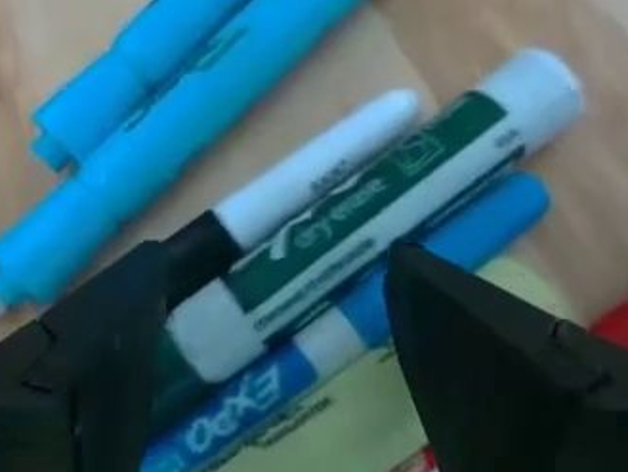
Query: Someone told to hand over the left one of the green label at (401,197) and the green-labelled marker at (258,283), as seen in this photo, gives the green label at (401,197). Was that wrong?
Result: yes
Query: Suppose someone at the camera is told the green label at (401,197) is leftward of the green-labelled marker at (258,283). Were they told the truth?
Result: no
